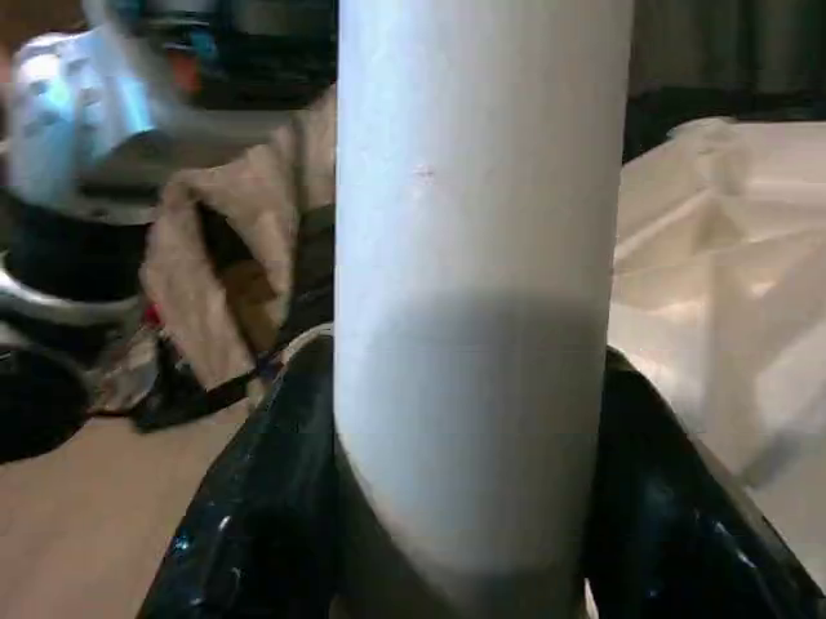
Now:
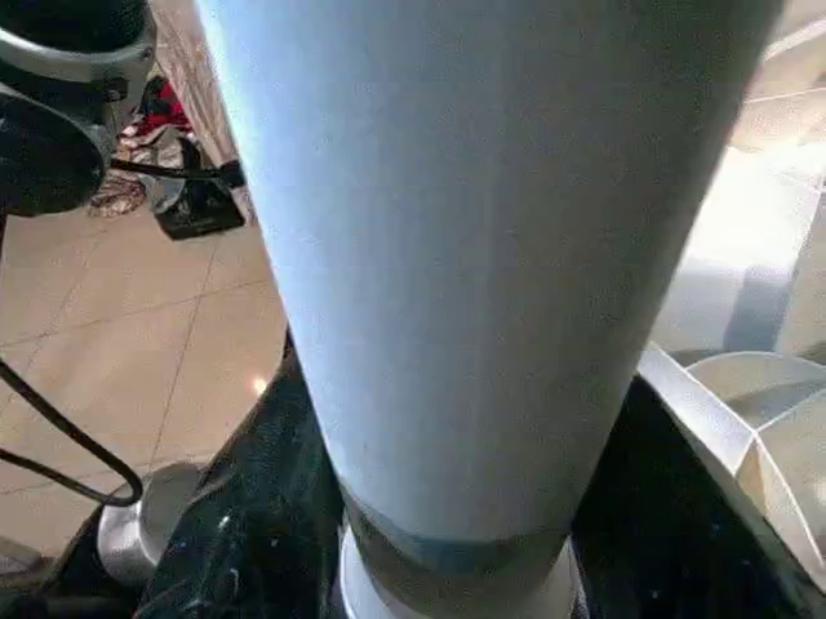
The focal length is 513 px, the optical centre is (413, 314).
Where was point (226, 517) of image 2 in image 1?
on the gripper
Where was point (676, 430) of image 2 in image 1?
on the gripper
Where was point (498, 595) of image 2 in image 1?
out of view
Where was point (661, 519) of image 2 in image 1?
on the gripper
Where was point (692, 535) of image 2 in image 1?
on the gripper
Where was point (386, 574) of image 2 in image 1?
out of view
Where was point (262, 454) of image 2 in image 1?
on the gripper
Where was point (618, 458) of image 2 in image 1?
on the gripper
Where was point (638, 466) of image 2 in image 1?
on the gripper
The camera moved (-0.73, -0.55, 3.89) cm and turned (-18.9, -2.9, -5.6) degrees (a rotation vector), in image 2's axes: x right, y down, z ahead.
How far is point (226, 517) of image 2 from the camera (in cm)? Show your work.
Match in image 1: it moves with the camera, so can't triangulate
Estimated depth ≈ 6.1 cm
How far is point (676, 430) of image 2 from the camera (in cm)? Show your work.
Match in image 1: it moves with the camera, so can't triangulate
Estimated depth ≈ 7.3 cm
